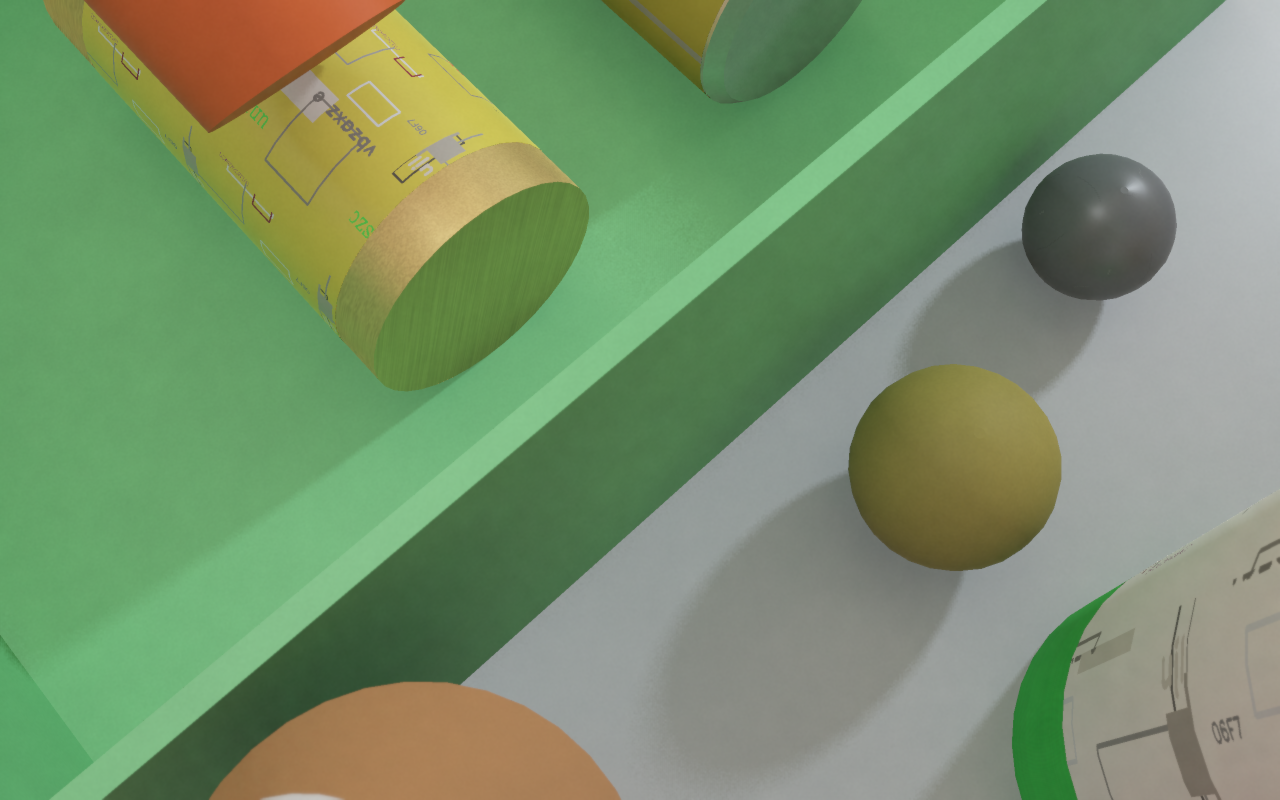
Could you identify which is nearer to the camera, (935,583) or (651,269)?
(935,583)

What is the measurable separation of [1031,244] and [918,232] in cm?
4.2

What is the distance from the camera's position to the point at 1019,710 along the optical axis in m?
0.306

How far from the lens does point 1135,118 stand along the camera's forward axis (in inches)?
14.72

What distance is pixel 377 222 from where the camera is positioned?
0.925ft

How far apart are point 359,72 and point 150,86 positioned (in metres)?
0.059

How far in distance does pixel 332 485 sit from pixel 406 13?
154 mm

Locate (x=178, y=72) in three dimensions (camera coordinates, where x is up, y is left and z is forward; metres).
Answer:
(0.066, 0.093, 0.248)

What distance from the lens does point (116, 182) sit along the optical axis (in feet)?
1.190

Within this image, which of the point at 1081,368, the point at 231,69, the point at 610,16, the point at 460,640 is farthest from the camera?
the point at 610,16

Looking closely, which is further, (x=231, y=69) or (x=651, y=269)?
(x=651, y=269)

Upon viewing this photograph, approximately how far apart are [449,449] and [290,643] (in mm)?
136

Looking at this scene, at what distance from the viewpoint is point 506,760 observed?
0.523ft

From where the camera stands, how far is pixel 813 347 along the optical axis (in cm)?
32.3

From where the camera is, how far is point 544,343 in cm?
34.4

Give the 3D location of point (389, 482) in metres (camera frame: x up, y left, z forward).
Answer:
(-0.022, 0.067, 0.330)

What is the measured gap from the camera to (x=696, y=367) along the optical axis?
0.255m

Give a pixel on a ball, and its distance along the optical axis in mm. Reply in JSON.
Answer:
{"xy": [1099, 227], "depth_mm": 319}
